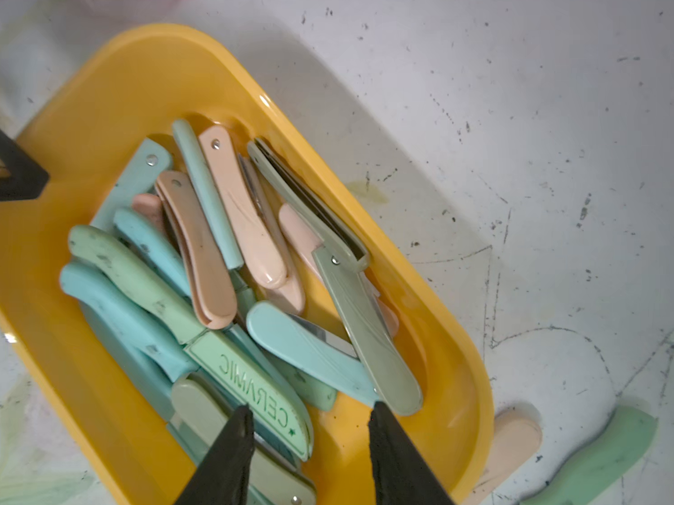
[request] Does point [97, 373] appear deeper in the image than the peach knife at [508, 443]? True or false?
[reply] False.
[request] Give the depth of point [252, 289] relative to the camera. No need to be exact.
[reply] 0.18 meters.
[request] the camera and the green knife at [593, 462] less than 0.38 meters apart? True or false?
[reply] True.
